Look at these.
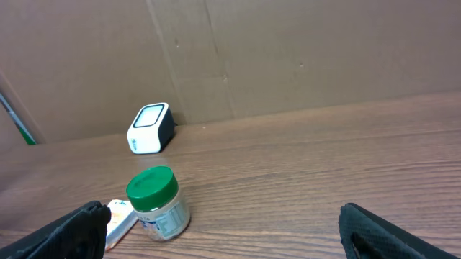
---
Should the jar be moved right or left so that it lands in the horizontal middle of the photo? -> right
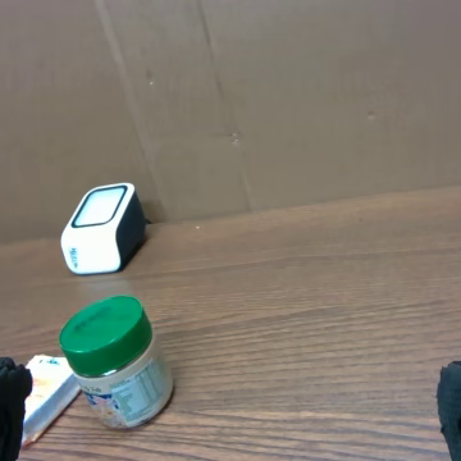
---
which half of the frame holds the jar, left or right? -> left
